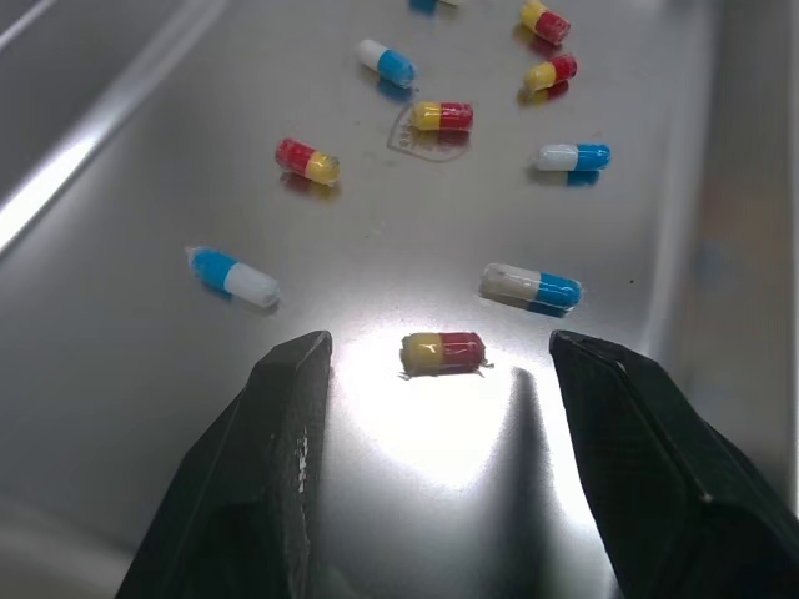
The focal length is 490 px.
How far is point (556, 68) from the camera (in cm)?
15.4
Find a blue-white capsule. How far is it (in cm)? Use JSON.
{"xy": [556, 156], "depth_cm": 13.9}
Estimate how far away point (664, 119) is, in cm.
15.4
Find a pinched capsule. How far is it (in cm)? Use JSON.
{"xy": [295, 156], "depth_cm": 13.3}
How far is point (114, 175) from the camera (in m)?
0.13
